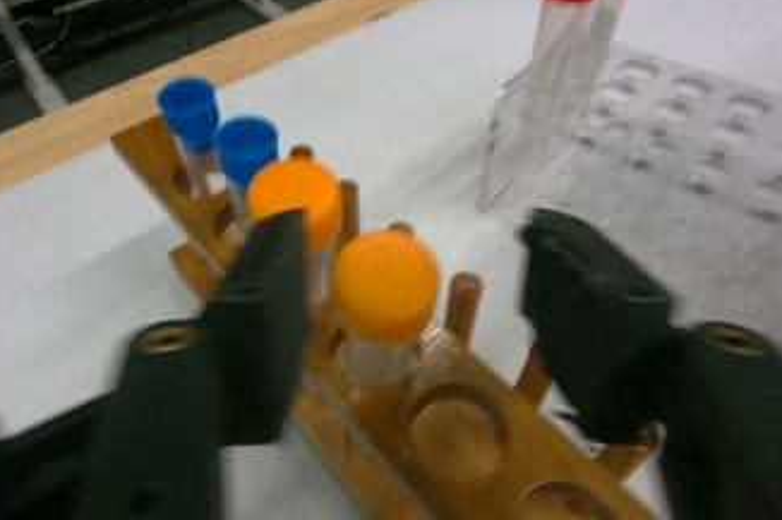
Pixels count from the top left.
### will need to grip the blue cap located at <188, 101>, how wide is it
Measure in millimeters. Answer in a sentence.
The width of the blue cap located at <188, 101> is 14 mm.

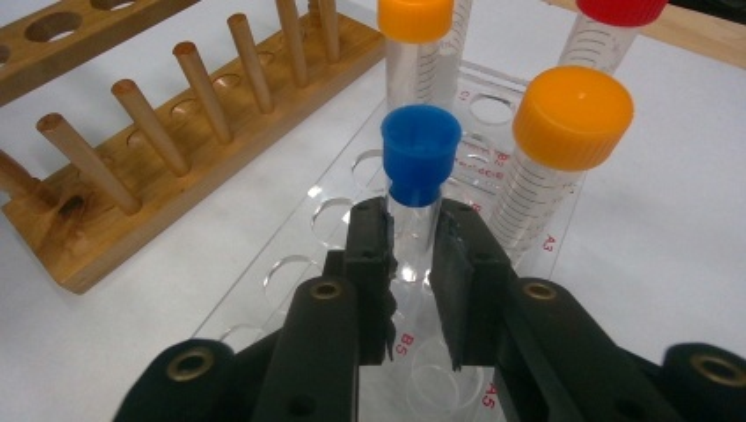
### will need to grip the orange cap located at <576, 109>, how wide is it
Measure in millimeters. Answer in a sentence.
The width of the orange cap located at <576, 109> is 20 mm.

